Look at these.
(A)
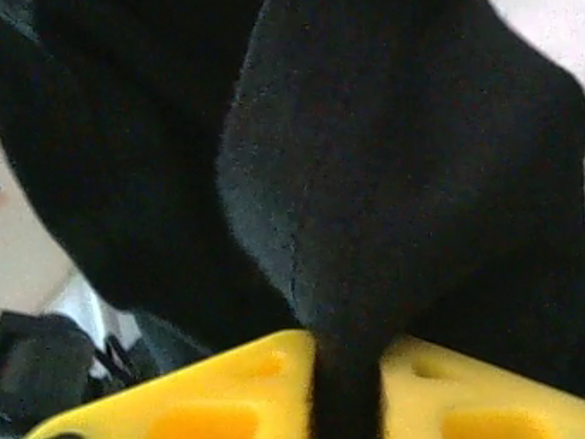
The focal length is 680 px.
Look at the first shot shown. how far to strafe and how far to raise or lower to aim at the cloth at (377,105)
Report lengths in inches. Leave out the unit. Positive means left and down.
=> [-0.1, -1.4]
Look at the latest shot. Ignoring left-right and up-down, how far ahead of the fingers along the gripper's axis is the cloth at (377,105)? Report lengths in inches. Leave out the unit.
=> 0.3
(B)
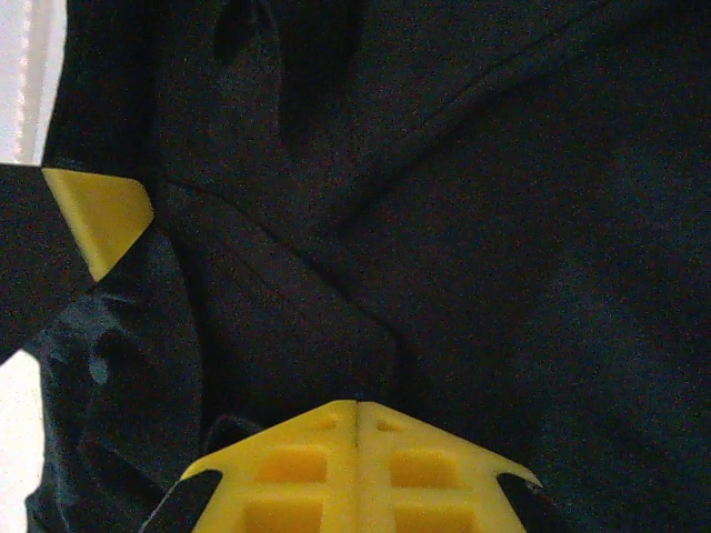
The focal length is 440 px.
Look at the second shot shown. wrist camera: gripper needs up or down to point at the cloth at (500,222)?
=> up
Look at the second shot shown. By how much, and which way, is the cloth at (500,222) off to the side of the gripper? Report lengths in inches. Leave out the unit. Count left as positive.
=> -1.3
